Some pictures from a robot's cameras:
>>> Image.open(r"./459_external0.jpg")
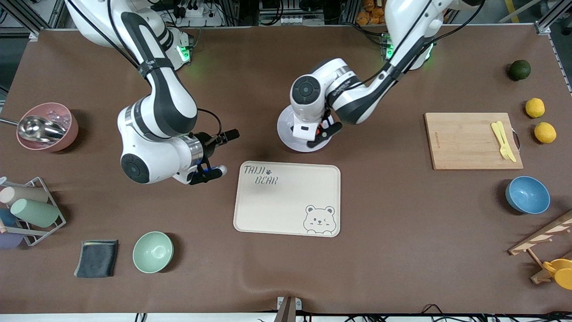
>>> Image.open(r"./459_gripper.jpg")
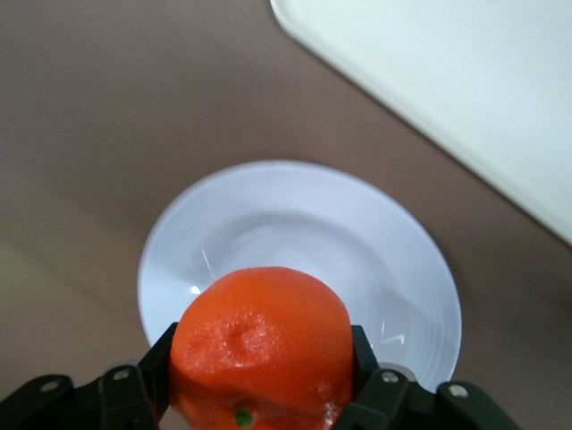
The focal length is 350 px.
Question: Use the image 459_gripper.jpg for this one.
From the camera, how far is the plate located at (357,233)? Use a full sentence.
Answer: Judging by eye, the plate located at (357,233) is 8.5 in from the camera.

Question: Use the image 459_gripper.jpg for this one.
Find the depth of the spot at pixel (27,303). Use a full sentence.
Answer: The spot at pixel (27,303) has a depth from the camera of 12.7 in.

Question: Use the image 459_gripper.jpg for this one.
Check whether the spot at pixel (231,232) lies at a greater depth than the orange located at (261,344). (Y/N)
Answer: Y

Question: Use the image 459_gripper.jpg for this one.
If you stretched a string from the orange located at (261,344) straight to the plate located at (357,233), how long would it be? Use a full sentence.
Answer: A straight line from the orange located at (261,344) to the plate located at (357,233) would be 4.7 in long.

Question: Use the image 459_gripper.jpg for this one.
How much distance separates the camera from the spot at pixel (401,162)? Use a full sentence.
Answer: Looking through the camera, the spot at pixel (401,162) is about 8.6 in away.

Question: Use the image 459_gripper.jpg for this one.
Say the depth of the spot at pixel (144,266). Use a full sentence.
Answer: Seen from the camera, the spot at pixel (144,266) lies at a depth of 9.5 in.

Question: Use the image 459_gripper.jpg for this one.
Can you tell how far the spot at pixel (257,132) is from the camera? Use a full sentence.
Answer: The spot at pixel (257,132) sits 9.2 in from the camera.

